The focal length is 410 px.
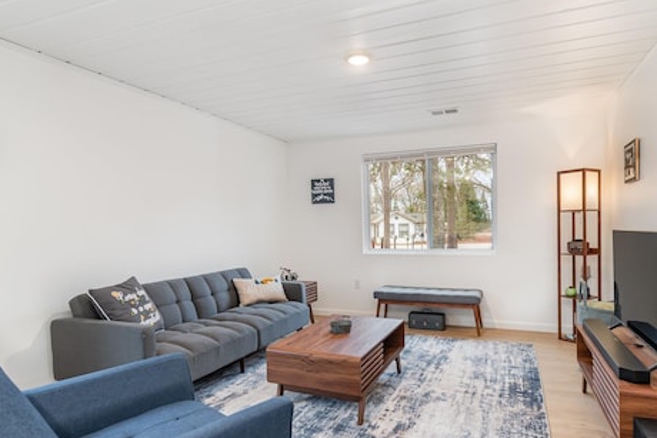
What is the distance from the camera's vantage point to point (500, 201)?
459 centimetres

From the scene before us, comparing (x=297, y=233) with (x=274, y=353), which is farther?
(x=297, y=233)

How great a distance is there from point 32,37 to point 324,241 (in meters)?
3.69

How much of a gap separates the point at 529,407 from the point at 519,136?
2972 millimetres

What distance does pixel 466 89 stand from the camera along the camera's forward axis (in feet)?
11.5

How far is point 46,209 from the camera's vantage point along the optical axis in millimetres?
2806

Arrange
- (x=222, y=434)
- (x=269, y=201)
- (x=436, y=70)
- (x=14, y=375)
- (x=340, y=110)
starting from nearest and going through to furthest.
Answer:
(x=222, y=434)
(x=14, y=375)
(x=436, y=70)
(x=340, y=110)
(x=269, y=201)

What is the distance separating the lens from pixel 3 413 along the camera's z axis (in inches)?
40.2

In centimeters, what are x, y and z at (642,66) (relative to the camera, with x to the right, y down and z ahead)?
(226, -110, 293)

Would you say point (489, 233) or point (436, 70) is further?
point (489, 233)

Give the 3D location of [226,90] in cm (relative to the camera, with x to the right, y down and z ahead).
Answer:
(-87, -109, 356)

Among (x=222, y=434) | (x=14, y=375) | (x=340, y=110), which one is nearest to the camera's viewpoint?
(x=222, y=434)

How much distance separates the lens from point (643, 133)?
115 inches

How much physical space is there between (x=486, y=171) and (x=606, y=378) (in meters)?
3.06

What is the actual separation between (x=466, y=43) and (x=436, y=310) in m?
3.08

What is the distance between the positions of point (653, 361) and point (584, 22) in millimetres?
1871

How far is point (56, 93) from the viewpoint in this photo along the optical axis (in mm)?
2905

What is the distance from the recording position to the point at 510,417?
2482 mm

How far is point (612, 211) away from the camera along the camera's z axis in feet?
13.0

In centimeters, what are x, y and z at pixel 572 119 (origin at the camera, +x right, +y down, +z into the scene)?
(255, -104, 425)

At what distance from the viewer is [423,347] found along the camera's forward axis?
3.91 m

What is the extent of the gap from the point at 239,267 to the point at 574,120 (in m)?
3.93

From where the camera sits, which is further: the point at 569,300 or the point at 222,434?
the point at 569,300
